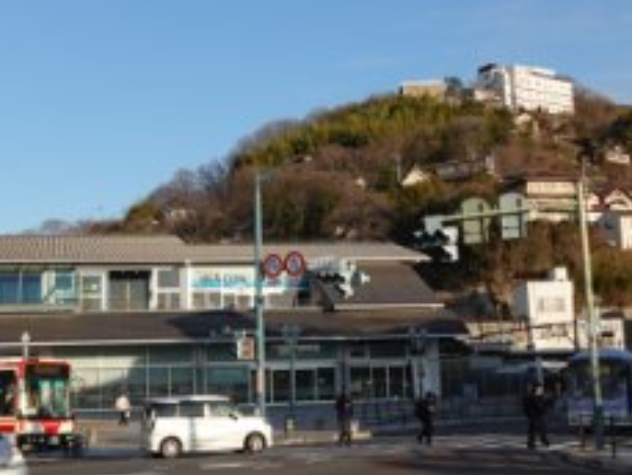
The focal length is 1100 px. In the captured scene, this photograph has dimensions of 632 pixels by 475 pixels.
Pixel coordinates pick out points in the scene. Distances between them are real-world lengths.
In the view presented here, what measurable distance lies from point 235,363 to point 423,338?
388 inches

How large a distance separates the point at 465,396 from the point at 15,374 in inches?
1169

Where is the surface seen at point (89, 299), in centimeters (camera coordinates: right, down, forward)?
(-1256, 344, 6103)

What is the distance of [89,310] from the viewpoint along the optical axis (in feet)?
199

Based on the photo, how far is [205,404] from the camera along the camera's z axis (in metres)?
32.7

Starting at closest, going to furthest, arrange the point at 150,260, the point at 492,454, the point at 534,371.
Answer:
the point at 492,454, the point at 534,371, the point at 150,260

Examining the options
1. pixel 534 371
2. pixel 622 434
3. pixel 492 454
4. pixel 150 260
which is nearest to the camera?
pixel 492 454

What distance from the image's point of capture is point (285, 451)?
33.1 meters

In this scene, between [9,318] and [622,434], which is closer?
[622,434]

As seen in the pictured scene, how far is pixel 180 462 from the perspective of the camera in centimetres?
2916

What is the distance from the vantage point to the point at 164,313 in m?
59.6

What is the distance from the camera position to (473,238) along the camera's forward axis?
30149mm

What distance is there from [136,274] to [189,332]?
9.06 meters

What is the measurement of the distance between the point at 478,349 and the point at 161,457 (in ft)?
118

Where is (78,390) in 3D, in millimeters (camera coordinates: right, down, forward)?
(-11940, 7693, 55443)

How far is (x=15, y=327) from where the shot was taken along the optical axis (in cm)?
5476

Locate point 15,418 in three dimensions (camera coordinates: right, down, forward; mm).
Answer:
(-9044, 5428, 33135)

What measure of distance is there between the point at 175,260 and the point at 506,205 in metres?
37.0

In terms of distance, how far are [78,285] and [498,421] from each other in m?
24.3

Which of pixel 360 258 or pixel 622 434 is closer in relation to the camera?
pixel 622 434

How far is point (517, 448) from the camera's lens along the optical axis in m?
30.9

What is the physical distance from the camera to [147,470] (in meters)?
26.1

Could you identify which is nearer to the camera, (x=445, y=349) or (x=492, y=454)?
(x=492, y=454)
